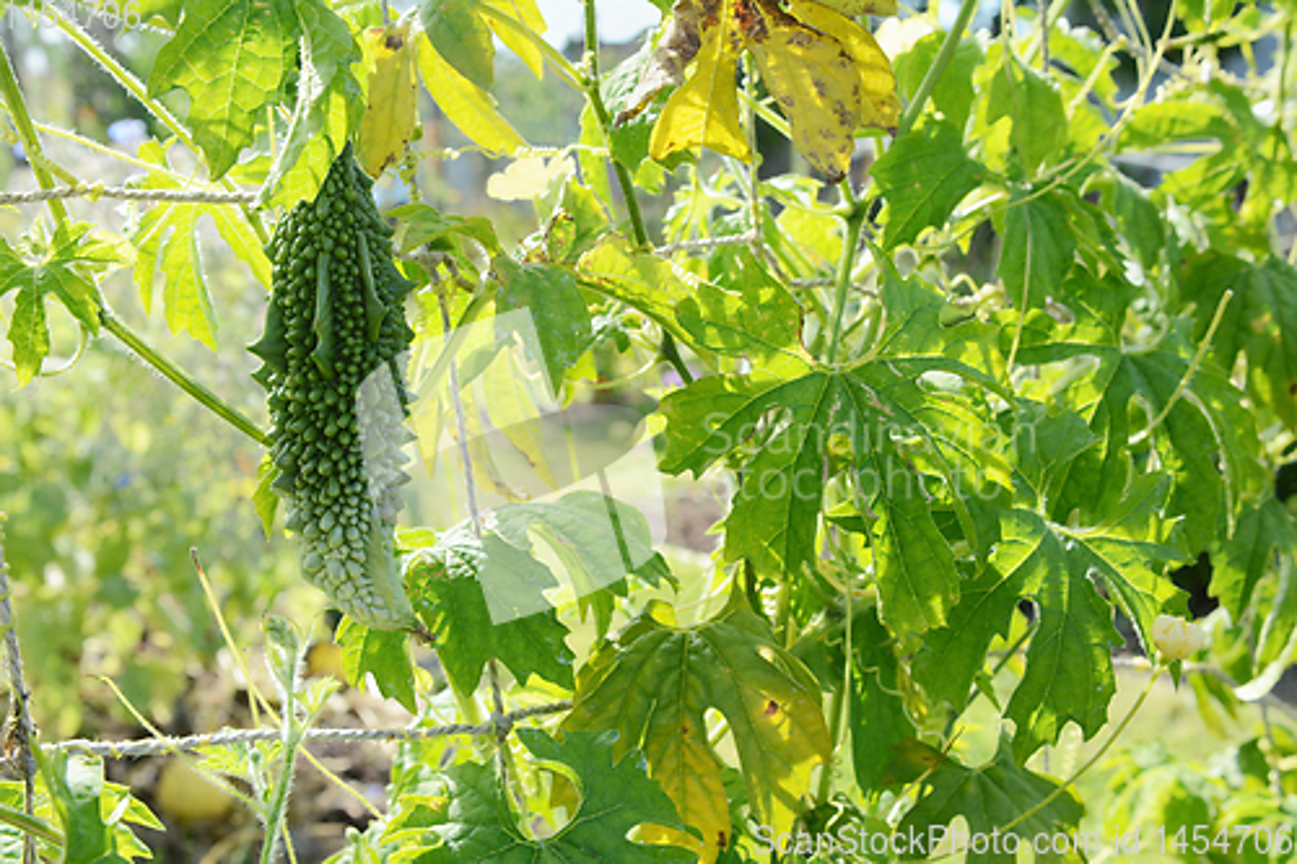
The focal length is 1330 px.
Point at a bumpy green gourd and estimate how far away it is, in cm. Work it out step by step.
Pixel: (338, 395)
Opposite edges: (343, 151), (354, 618)
Apparent size = √((354 - 343)² + (618 - 151)²) = 467 px
True size ≈ 15.1 cm
Depth = focal length × true size / apparent size = 1330 × 15.1 / 467 = 43.0 cm
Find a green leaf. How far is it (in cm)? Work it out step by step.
Pixel: (1059, 590)
Opposite edges: (1015, 753), (1095, 439)
Apparent size = √((1095 - 1015)² + (753 - 439)²) = 324 px
True size ≈ 13.4 cm
Depth = focal length × true size / apparent size = 1330 × 13.4 / 324 = 55.0 cm
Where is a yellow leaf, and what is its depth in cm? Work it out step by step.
Pixel: (813, 89)
Opposite edges: (776, 9), (844, 175)
Apparent size = √((844 - 776)² + (175 - 9)²) = 179 px
True size ≈ 6.6 cm
Depth = focal length × true size / apparent size = 1330 × 6.6 / 179 = 49.0 cm
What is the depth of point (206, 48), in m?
0.416
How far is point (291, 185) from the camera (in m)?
0.418
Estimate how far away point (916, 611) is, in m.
0.507
